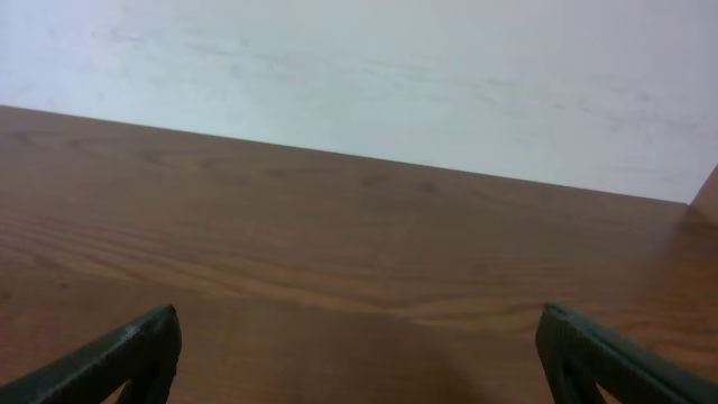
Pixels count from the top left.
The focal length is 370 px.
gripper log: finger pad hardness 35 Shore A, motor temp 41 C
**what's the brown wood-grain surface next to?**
It's next to the white wall behind it.

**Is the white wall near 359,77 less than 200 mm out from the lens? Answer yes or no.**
no

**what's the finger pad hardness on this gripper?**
The finger pad hardness is 35 Shore A.

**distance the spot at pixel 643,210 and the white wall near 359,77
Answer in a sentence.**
The segment joining the spot at pixel 643,210 and the white wall near 359,77 has a length of 499 mm.

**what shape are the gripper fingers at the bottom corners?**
long and narrow, rounded tips

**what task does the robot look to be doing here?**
none evident, gripper is empty

